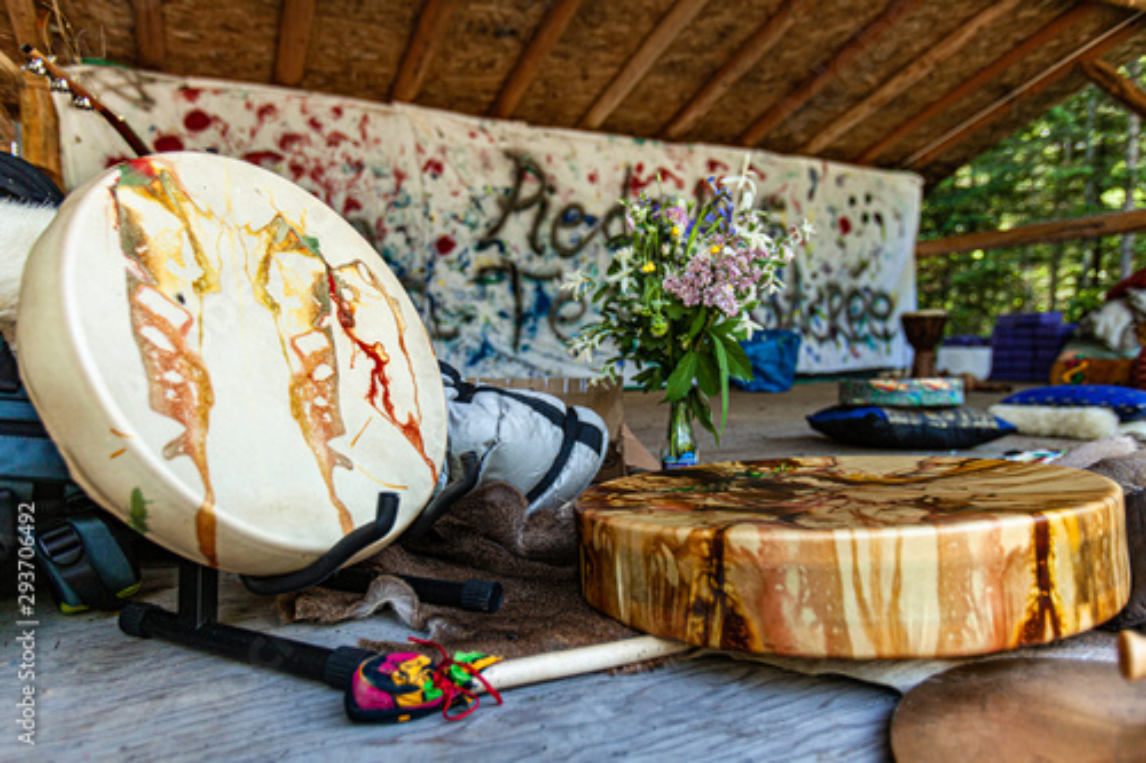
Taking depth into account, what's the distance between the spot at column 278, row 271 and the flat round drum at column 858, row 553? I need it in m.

It's about 0.548m.

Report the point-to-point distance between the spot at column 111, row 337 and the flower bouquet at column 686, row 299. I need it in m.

About 0.638m.

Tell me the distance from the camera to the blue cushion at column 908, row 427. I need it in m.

About 1.637m from the camera.

